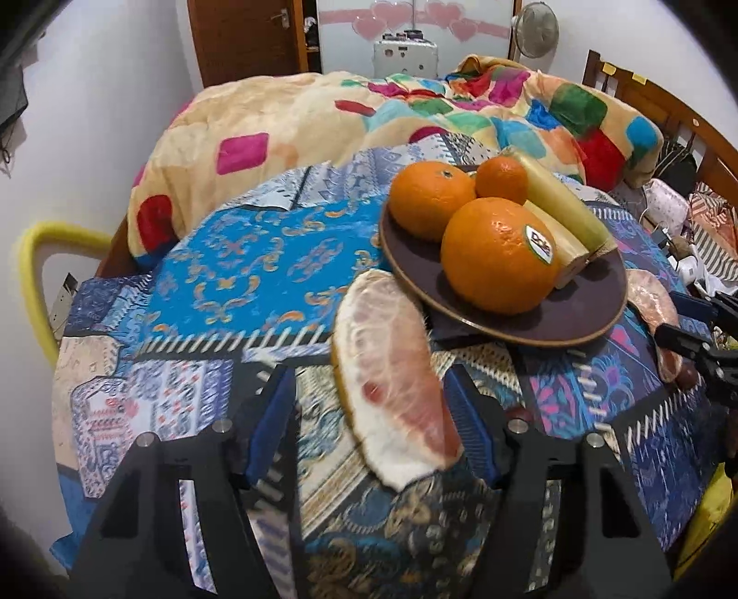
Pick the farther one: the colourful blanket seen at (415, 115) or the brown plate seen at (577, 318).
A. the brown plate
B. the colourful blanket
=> B.
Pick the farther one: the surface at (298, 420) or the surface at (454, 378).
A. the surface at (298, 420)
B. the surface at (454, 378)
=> A.
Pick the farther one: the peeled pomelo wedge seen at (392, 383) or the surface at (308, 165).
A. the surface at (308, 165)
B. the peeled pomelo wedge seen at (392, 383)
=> A.
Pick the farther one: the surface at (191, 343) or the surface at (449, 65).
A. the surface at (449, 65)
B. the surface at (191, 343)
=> A.
